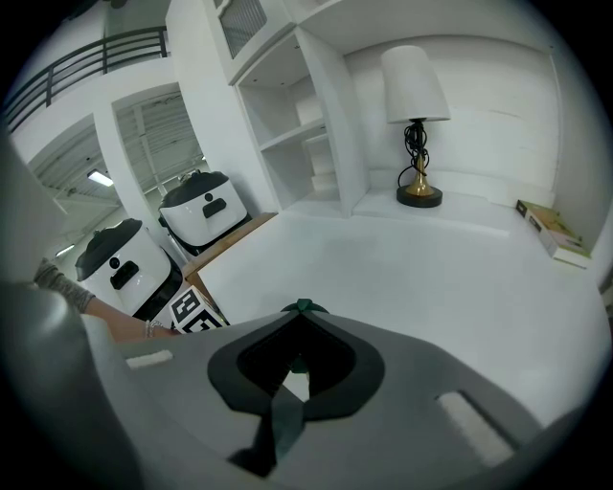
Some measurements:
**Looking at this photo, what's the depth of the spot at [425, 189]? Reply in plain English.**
Looks like 30.1 cm.

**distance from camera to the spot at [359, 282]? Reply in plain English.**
It's about 21.3 cm away.

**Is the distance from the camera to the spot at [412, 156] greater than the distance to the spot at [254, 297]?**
Yep.

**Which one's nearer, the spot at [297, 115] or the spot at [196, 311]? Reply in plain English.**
It's the spot at [196, 311].

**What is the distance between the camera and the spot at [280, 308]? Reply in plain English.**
21.3 cm from the camera.

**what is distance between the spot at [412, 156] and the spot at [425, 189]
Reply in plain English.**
I get 9.8 cm.

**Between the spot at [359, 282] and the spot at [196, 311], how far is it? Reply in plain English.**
Roughly 26.6 cm.

